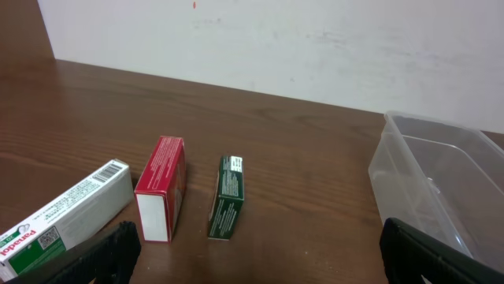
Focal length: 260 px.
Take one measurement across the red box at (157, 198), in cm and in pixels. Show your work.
Actual size ≈ 10.9 cm
Opposite edges: (146, 240), (174, 137)
Apparent size = √((174 - 146)² + (240 - 137)²) = 107 px
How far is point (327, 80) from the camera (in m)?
0.572
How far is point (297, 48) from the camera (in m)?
0.541
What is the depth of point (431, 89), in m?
0.553
